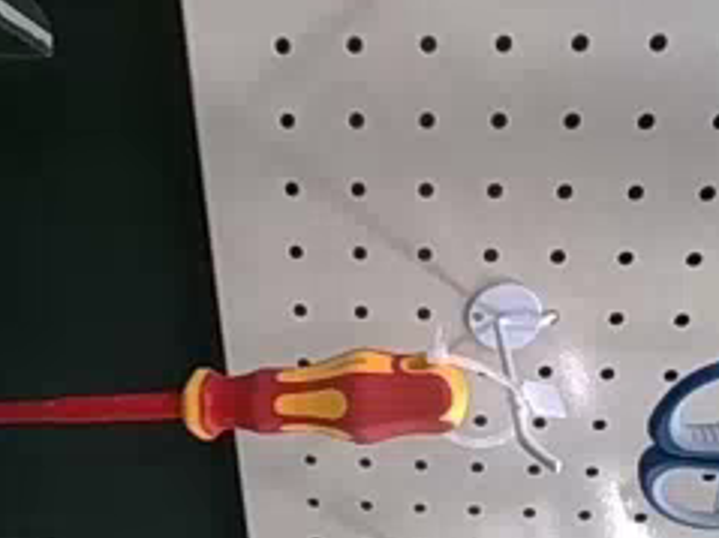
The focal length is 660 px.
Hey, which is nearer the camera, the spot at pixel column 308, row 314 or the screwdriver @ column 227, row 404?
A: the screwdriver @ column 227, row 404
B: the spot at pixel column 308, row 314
A

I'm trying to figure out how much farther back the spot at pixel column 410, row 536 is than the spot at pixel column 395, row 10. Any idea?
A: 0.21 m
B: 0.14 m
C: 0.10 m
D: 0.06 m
C

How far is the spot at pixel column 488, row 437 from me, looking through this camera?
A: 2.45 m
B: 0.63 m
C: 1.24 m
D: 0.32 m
D

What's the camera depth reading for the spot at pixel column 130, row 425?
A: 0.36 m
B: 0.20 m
A

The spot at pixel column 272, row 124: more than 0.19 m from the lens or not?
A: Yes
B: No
A

